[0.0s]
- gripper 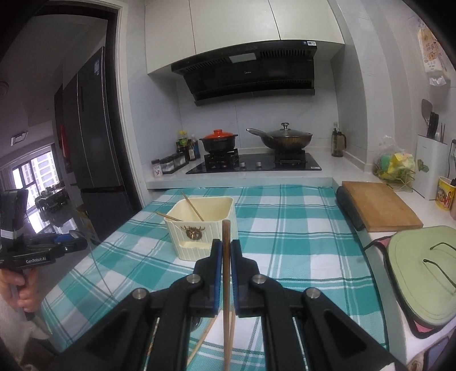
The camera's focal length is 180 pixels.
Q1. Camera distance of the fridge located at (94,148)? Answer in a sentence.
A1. The camera's distance to the fridge located at (94,148) comes out to 97.4 cm.

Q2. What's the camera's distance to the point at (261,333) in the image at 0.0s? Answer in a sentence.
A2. The range from the camera to the point at (261,333) in the image at 0.0s is 22.8 cm.

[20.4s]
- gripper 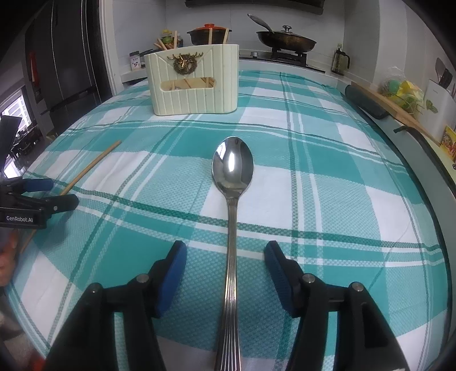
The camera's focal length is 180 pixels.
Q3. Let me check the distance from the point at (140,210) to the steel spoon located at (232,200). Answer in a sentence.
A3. Going straight from the point at (140,210) to the steel spoon located at (232,200) covers 8.3 cm.

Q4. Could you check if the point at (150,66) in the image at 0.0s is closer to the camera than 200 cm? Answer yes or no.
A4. yes

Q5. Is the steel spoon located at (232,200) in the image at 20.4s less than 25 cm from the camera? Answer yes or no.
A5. yes

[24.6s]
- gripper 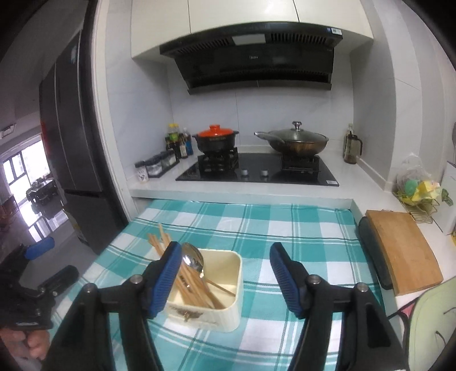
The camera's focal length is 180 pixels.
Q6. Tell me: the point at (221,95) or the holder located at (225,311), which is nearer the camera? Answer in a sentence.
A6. Of the point at (221,95) and the holder located at (225,311), the shallower in depth is the holder located at (225,311).

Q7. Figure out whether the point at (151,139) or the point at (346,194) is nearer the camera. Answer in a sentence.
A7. Comparing how far the point at (346,194) and the point at (151,139) are from the camera, the nearer is the point at (346,194).

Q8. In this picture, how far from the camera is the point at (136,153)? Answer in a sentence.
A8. The point at (136,153) sits 84.6 cm from the camera.

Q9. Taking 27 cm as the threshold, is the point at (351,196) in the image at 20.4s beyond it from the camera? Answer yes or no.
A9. no

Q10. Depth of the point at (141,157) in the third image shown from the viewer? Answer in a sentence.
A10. The point at (141,157) in the third image shown is at a depth of 89.0 cm.

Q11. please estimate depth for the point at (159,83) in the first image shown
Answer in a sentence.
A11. The point at (159,83) in the first image shown is at a depth of 102.8 cm.

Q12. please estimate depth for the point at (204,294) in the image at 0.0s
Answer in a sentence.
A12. The scene depth at the point at (204,294) in the image at 0.0s is 7.0 cm.

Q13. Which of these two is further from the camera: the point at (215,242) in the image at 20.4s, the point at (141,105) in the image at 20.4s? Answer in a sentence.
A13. Of the point at (215,242) in the image at 20.4s and the point at (141,105) in the image at 20.4s, the one sitting further away is the point at (141,105) in the image at 20.4s.

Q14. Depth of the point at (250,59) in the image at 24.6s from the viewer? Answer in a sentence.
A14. Looking through the camera, the point at (250,59) in the image at 24.6s is about 70.3 cm away.

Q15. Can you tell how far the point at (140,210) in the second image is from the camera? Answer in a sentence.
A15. The distance between the lens and the point at (140,210) in the second image is 14.5 cm.

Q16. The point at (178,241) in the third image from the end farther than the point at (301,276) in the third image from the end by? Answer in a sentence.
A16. From the camera, the point at (178,241) in the third image from the end is more distant than the point at (301,276) in the third image from the end by 8.0 cm.

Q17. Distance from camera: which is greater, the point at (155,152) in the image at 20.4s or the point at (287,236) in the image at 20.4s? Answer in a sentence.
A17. Of the point at (155,152) in the image at 20.4s and the point at (287,236) in the image at 20.4s, the one with the larger depth is the point at (155,152) in the image at 20.4s.

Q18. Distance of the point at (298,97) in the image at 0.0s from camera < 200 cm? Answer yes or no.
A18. yes

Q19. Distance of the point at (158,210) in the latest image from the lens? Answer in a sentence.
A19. Relative to the camera, the point at (158,210) in the latest image sits at a depth of 70.1 cm.

